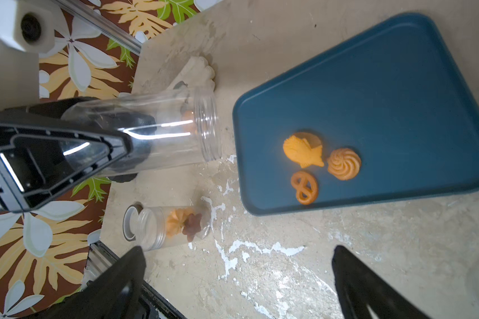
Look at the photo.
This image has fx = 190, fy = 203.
How far forward until the jaws are level with the blue tray at <381, 95> (centimeters)?
19.8
Estimate the left/right move needed to align the gripper with the blue tray at <381, 95>. Measure in centimeters.
right by 19.4
